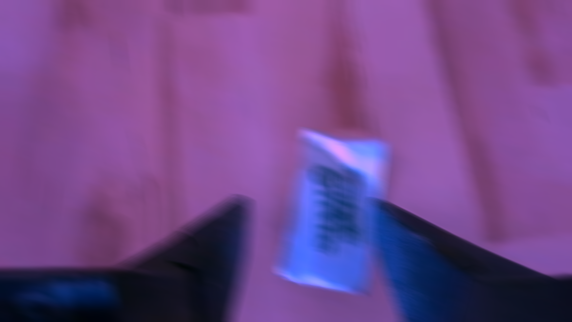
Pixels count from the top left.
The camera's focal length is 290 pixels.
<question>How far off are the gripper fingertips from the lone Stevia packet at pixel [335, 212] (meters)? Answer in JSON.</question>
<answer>{"answer_m": 0.012}</answer>
